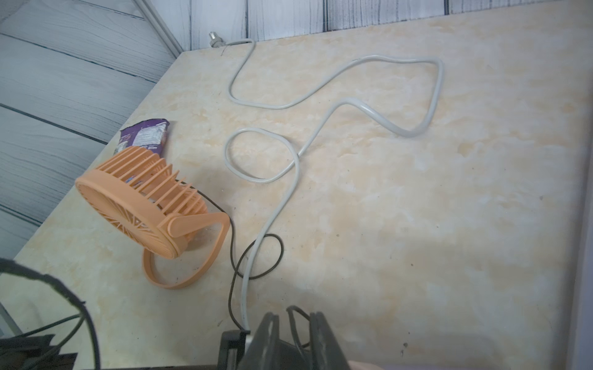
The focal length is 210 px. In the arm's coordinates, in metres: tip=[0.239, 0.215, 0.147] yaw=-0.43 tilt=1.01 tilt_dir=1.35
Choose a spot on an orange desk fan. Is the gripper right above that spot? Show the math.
Orange desk fan: at (132, 189)
Going straight down, the gripper lands at: (337, 317)
Error right in the picture ≈ -0.162 m
Error up in the picture ≈ 0.094 m
Picture right, in the arm's axes = (cos(yaw), sin(yaw)) = (cos(-0.43), sin(-0.43)) = (0.909, -0.417)
Picture up, in the arm's axes = (-sin(yaw), cos(yaw)) = (0.417, 0.909)
Move = error right × picture right + error up × picture up = -0.162 × (0.909, -0.417) + 0.094 × (0.417, 0.909) = (-0.108, 0.153) m
Goal = tip + move = (0.239, 0.215) + (-0.108, 0.153) = (0.131, 0.368) m
Length of the move = √((-0.108)² + 0.153²) = 0.187 m
Lined up (within 0.02 m)? 0.187 ≥ 0.02, so no
